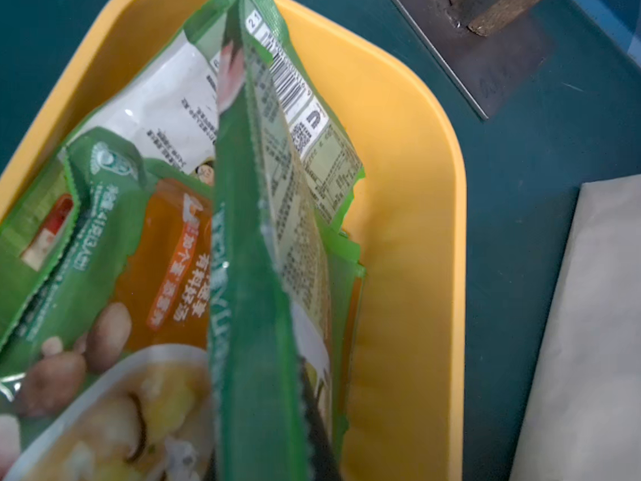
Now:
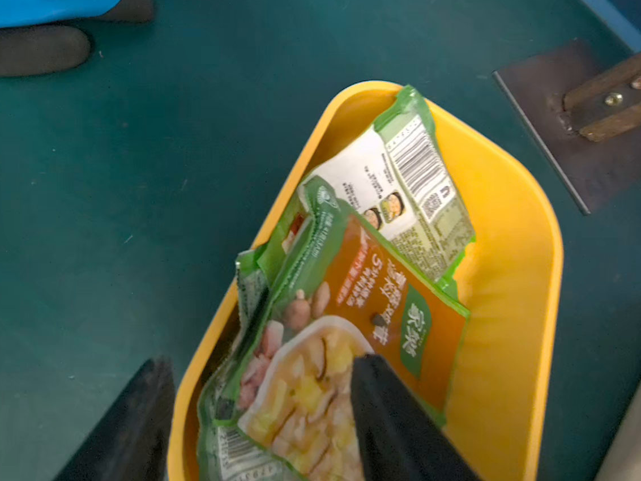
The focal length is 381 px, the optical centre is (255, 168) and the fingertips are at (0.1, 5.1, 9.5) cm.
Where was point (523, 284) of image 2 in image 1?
[425, 221]
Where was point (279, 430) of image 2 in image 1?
out of view
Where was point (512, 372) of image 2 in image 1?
[421, 342]
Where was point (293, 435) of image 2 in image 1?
out of view
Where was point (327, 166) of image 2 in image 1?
[114, 108]
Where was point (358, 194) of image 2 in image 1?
[177, 145]
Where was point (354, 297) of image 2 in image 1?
[188, 305]
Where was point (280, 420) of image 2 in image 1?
out of view
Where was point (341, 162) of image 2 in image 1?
[139, 100]
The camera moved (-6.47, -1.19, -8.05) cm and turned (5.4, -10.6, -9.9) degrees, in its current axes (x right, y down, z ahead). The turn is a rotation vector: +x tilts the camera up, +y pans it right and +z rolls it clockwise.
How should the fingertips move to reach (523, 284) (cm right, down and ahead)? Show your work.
Same point in image 1: (425, 221)
Lens distortion: small, but non-square pixels can throw off triangulation
Depth by eye ≈ 24.6 cm
Right of the camera ≈ 17.3 cm
Down from the camera ≈ 7.1 cm
From the fingertips = (right, down, depth) − fingertips = (17.3, 7.1, 24.6) − (0.1, 5.1, 9.5) = (17.2, 2.0, 15.1) cm
Between the fingers? no
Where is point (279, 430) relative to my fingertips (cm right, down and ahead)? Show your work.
Same point in image 1: out of view, so can't triangulate
Depth by eye ≈ 17.1 cm
Right of the camera ≈ 1.1 cm
Down from the camera ≈ 11.0 cm
From the fingertips = (right, down, depth) − fingertips = (1.1, 11.0, 17.1) − (0.1, 5.1, 9.5) = (1.0, 5.9, 7.6) cm
Between the fingers? no
